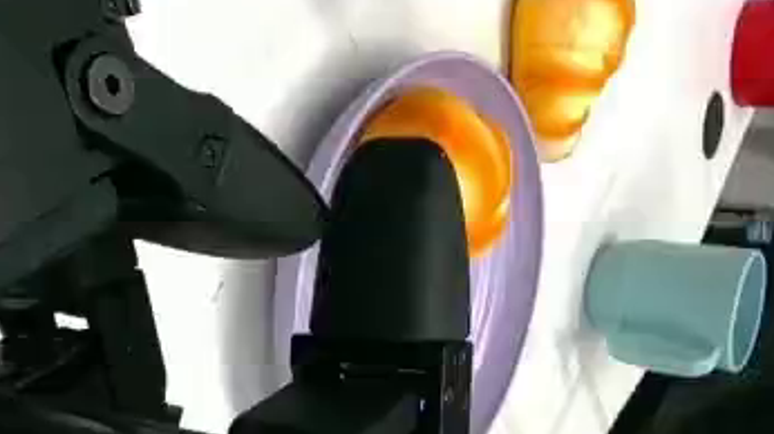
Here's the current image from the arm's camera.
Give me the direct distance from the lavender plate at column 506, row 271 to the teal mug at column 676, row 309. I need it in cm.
15.1 centimeters
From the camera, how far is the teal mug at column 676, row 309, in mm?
534 millimeters
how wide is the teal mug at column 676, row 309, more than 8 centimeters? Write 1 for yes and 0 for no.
1
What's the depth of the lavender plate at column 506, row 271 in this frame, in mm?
446 millimeters
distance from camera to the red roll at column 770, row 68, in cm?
72.6 centimeters
